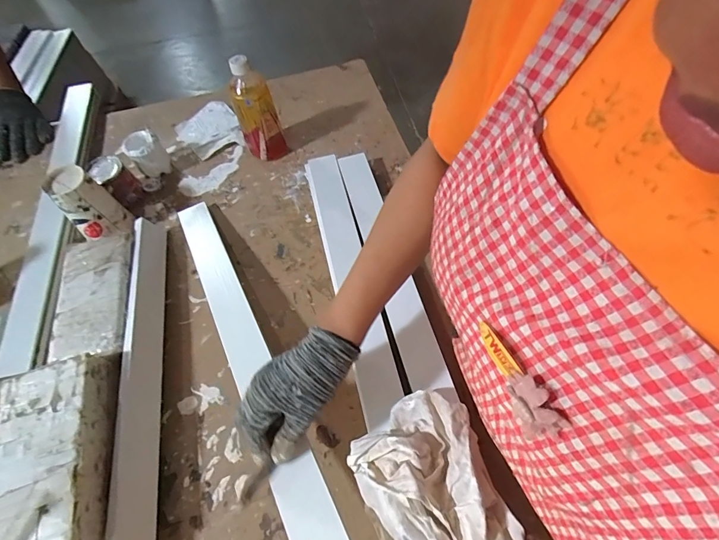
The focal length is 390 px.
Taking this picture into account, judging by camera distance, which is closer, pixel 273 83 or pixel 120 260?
pixel 120 260

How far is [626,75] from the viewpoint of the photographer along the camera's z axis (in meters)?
0.166

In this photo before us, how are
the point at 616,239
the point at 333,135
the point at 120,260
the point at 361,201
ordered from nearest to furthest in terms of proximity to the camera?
the point at 616,239
the point at 120,260
the point at 361,201
the point at 333,135

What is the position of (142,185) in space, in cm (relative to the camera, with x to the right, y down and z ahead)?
(-40.2, -15.6, 72.8)

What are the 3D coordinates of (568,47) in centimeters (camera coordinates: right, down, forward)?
(9.9, -10.5, 18.6)

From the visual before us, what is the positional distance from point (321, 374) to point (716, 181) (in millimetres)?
311

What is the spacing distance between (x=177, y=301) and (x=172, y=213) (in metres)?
0.186

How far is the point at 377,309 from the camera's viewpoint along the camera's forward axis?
0.399 metres

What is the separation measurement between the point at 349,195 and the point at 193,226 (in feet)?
0.887

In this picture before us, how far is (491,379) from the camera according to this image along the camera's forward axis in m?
0.239

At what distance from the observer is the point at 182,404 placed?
0.531 m

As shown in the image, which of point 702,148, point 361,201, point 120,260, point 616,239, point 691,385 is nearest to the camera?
point 702,148

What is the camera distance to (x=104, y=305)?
1.826ft

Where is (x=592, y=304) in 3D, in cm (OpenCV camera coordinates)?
(11.1, 1.6, 18.7)

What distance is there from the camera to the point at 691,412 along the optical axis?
14.6cm

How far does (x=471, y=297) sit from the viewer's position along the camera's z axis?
240mm

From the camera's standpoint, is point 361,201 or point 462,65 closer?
point 462,65

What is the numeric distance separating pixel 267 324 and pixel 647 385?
0.496 metres

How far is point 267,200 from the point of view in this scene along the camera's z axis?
710 millimetres

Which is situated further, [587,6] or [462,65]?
[462,65]

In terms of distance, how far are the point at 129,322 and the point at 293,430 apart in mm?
314

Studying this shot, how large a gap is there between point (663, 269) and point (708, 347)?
0.033m

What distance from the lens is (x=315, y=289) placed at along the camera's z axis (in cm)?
60.5
